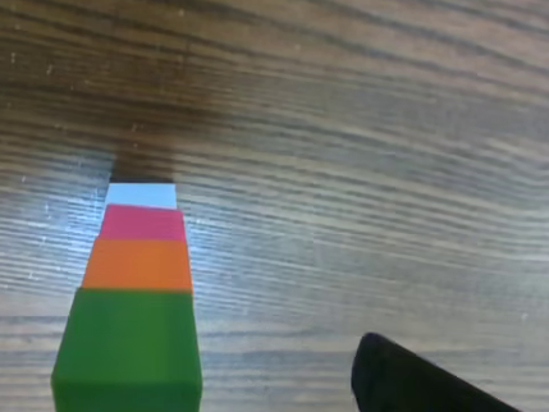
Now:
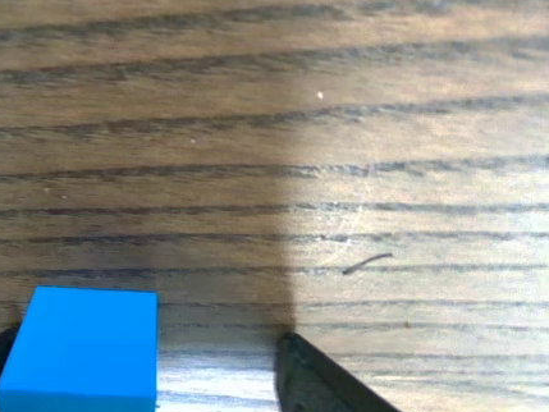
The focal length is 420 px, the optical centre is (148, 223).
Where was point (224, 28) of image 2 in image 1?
out of view
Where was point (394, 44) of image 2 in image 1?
out of view
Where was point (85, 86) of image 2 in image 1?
out of view
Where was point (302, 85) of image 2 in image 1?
out of view
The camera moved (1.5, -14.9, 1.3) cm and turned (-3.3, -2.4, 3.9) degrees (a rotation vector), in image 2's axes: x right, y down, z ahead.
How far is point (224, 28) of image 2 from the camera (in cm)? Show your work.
Match in image 1: out of view, so can't triangulate
Depth by eye ≈ 6.7 cm
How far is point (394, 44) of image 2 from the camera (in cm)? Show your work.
Match in image 1: out of view, so can't triangulate
Depth by eye ≈ 6.7 cm
